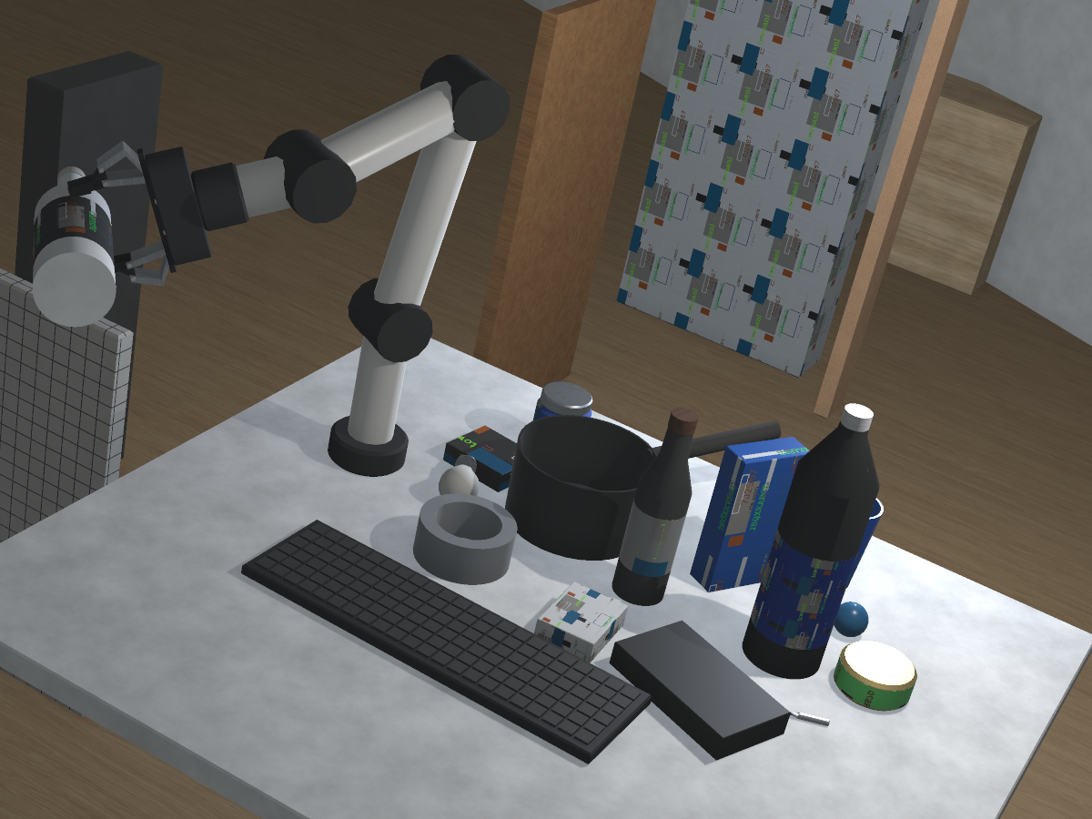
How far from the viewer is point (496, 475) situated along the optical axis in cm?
219.0

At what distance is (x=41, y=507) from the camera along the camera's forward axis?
9.169ft

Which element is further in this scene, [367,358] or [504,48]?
[504,48]

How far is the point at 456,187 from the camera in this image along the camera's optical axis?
80.31 inches

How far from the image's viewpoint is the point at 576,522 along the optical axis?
81.84 inches

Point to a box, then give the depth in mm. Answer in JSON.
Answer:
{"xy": [745, 512], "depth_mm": 2057}

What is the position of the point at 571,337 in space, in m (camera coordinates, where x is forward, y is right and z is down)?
(4.190, 0.057, -0.165)

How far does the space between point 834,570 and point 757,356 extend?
2654 mm

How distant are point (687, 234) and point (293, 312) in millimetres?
989

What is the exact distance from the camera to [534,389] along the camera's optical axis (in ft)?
8.014

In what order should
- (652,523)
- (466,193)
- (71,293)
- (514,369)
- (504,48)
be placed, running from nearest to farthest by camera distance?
(71,293), (652,523), (514,369), (466,193), (504,48)

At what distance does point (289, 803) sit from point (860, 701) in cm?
64.2

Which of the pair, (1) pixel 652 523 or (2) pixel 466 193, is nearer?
(1) pixel 652 523

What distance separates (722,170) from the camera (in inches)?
174.04

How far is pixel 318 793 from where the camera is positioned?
1679 millimetres

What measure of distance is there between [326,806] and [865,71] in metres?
2.890

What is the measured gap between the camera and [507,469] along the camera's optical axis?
7.213ft

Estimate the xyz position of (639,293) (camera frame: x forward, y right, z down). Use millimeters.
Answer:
(4649, 236, -293)
